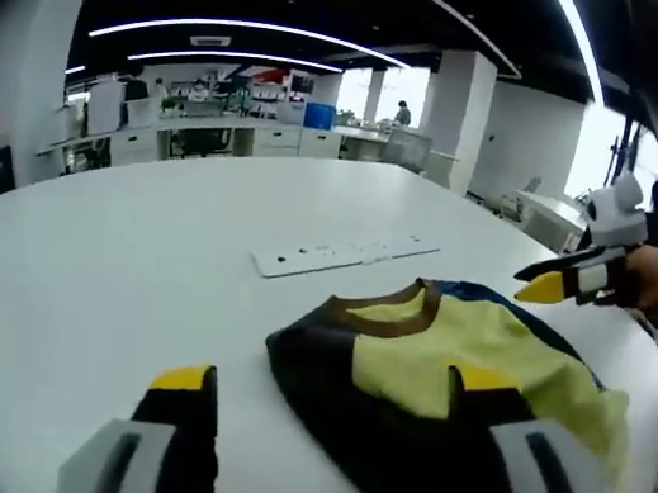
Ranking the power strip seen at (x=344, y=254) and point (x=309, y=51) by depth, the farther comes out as point (x=309, y=51).
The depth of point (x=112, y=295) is 0.7 ft.
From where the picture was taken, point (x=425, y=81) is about 14.4 ft away.
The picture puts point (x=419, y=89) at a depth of 14.9 ft.
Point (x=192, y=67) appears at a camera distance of 14.7 ft.
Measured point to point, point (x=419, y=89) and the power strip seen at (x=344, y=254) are 18.3 ft apart.
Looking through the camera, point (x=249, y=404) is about 0.5 ft away.
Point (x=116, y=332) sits 0.6 ft from the camera.
